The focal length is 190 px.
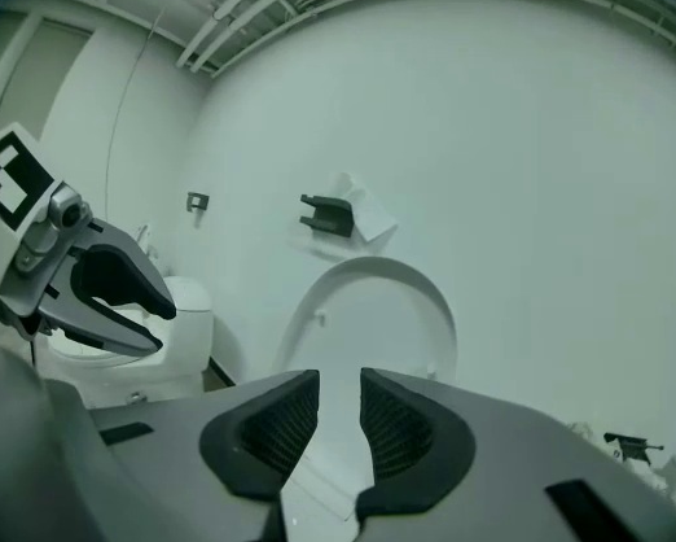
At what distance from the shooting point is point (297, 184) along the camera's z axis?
2.482 feet

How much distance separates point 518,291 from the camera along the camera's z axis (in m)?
0.389

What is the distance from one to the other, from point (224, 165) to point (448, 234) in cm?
134.0

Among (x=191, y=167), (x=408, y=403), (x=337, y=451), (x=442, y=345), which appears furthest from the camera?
(x=191, y=167)

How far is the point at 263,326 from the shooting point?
32.61 inches

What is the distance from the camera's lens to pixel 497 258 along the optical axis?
1.374 ft

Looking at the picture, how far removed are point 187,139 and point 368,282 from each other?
103.43 inches

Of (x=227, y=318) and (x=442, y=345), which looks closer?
(x=442, y=345)

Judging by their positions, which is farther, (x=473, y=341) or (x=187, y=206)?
(x=187, y=206)

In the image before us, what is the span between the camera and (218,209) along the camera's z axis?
108.5cm

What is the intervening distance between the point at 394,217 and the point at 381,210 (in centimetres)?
4.5

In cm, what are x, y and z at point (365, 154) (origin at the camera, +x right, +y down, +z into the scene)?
(9.4, -39.5, 61.1)

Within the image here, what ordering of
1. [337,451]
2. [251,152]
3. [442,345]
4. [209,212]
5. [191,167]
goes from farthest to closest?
[191,167], [209,212], [251,152], [337,451], [442,345]

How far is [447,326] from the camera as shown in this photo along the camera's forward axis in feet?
1.051

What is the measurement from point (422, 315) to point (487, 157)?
0.484 metres

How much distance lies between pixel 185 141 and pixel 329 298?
255.8cm

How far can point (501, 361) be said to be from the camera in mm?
396

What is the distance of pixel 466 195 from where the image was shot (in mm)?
460

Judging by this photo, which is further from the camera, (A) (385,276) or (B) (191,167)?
(B) (191,167)

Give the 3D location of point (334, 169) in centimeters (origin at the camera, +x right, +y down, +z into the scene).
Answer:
(-1.2, -37.0, 67.1)

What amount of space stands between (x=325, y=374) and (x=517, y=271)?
0.540 meters

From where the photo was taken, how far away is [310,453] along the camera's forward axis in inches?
14.88

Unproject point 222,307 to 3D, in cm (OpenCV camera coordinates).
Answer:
(-65.6, 20.8, 101.3)
